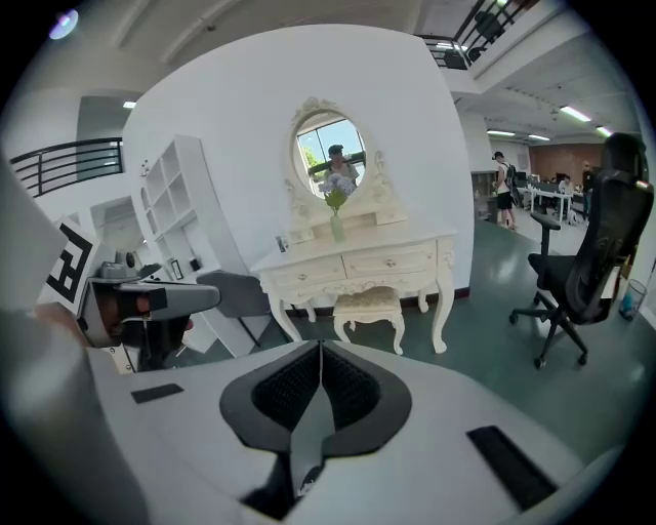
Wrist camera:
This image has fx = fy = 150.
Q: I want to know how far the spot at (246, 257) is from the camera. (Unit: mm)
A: Roughly 1279 millimetres from the viewpoint.
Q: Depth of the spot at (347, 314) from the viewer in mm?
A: Estimated at 800 millimetres.
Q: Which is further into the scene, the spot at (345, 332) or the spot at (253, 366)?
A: The spot at (345, 332) is deeper.
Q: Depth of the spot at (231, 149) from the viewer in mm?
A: 893 millimetres from the camera.
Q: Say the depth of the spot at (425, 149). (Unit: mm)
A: The spot at (425, 149) sits about 705 millimetres away.
